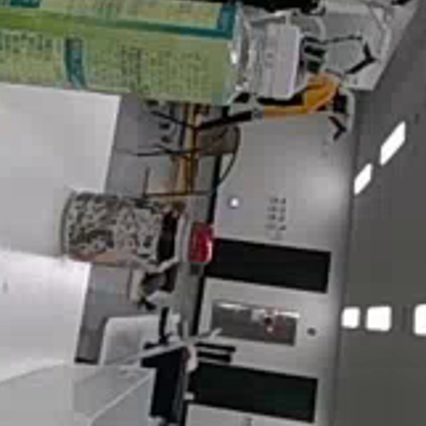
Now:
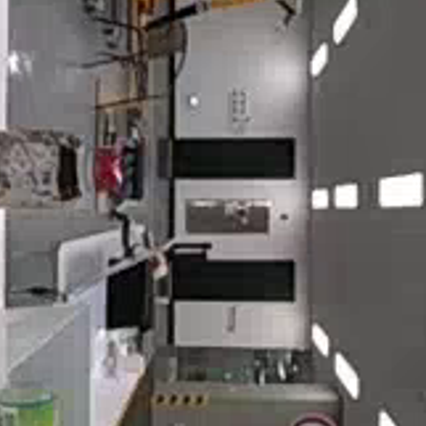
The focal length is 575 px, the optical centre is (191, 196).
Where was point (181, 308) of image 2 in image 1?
[193, 412]
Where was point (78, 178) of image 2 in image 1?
[174, 246]
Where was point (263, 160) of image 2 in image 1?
[295, 270]
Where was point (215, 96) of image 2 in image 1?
[256, 200]
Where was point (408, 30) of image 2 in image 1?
out of view
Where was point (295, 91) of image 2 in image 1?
[335, 206]
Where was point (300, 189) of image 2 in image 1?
[331, 304]
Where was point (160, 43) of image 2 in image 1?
[214, 143]
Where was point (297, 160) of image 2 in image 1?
[331, 274]
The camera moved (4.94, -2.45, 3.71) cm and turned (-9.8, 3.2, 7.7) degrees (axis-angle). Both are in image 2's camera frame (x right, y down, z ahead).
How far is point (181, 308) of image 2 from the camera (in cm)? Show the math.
In image 1: (193, 412)
Lens distortion: small
Corrected for the turn = (193, 412) rotated by (9.8, -3.2, -7.7) degrees = (183, 306)
Disparity in x = 183 - 181 = 2 px, too small to triangulate
Estimated depth ≈ 1011.9 cm
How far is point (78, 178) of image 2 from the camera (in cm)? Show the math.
In image 1: (174, 246)
Lens distortion: small
Corrected for the turn = (174, 246) rotated by (9.8, -3.2, -7.7) degrees = (142, 152)
Disparity in x = 142 - 78 = 64 px
Pixels from centre = 142 - 191 = -49 px
Depth = (focal length · move right - pixels from centre · move ahead) / disparity = (575 · 4.94 - (-49) · 3.71) / 64 = (2840.5 - (-181.79)) / 64 = 3022.29 / 64 = 47.2 cm
